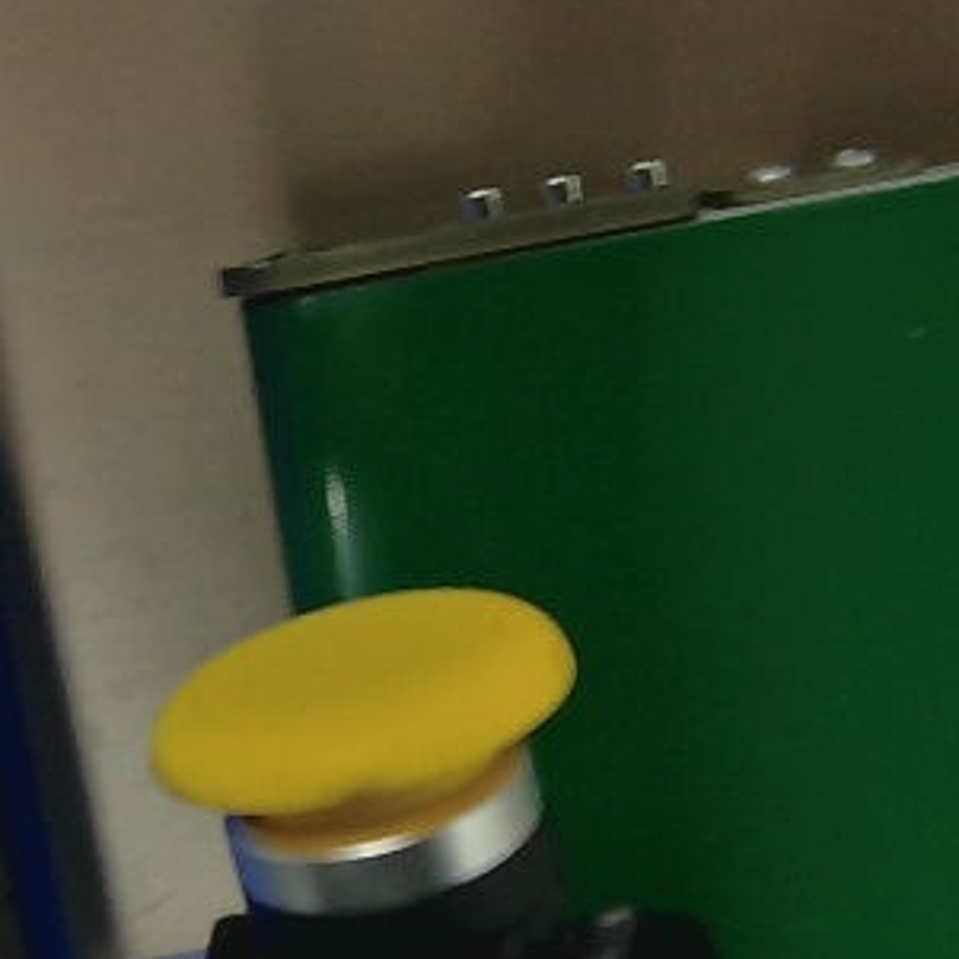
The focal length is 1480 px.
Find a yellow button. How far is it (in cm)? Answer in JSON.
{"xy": [380, 702], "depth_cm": 14.0}
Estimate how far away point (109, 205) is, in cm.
31.6
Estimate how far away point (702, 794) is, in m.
0.271
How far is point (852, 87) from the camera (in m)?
0.315
